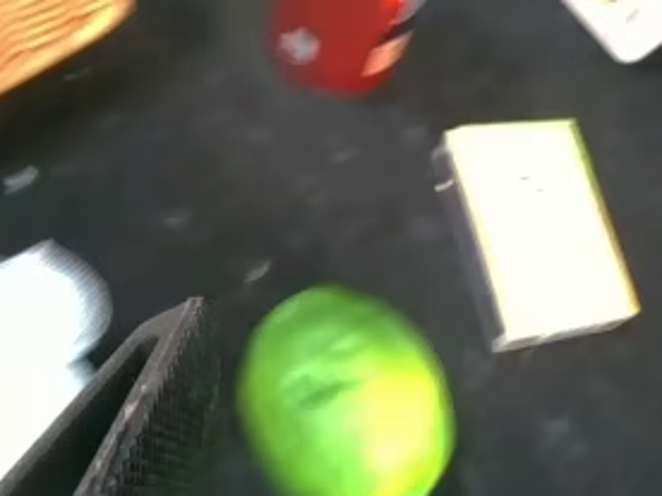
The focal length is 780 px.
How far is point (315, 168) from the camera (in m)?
0.33
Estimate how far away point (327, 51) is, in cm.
31.6
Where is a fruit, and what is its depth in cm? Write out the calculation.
Position in the image: (344, 410)
Edges: (238, 406), (449, 406)
Apparent size = 449 − 238 = 211 px
Real size ≈ 6.9 cm
Distance from the camera = focal length × real size ÷ apparent size = 780 × 6.9 ÷ 211 = 25.5 cm
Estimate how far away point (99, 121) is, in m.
0.30
